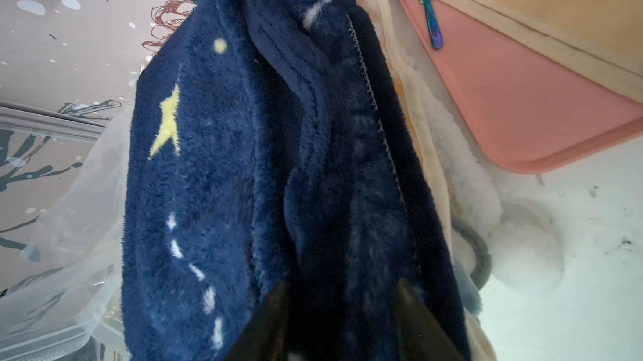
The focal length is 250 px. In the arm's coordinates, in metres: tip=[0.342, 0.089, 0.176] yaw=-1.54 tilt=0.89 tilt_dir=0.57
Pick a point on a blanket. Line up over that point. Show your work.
Blanket: pixel (249, 162)
Spot straight below the gripper: (342, 289)
Error right in the image ≈ -0.062 m
Error up in the image ≈ 0.055 m
Image right, in the arm's axes = (cos(yaw), sin(yaw)) = (cos(-1.54), sin(-1.54)) = (0.031, -1.000)
Image up, in the arm's axes = (-sin(yaw), cos(yaw)) = (1.000, 0.031)
Move = error right × image right + error up × image up = -0.062 × (0.031, -1.000) + 0.055 × (1.000, 0.031) = (0.053, 0.064) m
Goal = tip + move = (0.342, 0.089) + (0.053, 0.064) = (0.395, 0.153) m
Length of the move = √(0.053² + 0.064²) = 0.083 m
Lined up before the move (within 0.02 m)? 0.083 ≥ 0.02, so no
